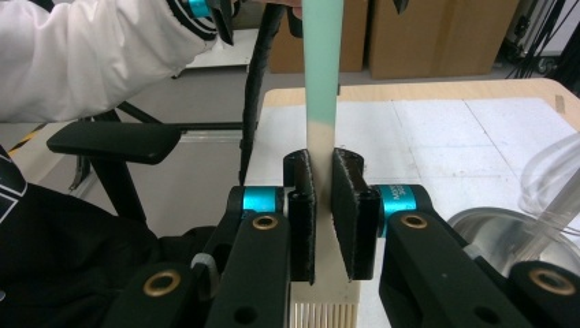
point x=66, y=312 compared to the spatula at x=322, y=62, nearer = spatula at x=322, y=62
distance from point x=556, y=282 to the spatula at x=322, y=62 (m) = 0.07
range point x=66, y=312 to point x=51, y=276 (m) = 0.06
more remote of point x=66, y=201 and point x=556, y=282 = point x=66, y=201
range offset point x=51, y=276 behind point x=242, y=246 (m) = 0.31
measured depth of point x=212, y=230 (m) = 0.52
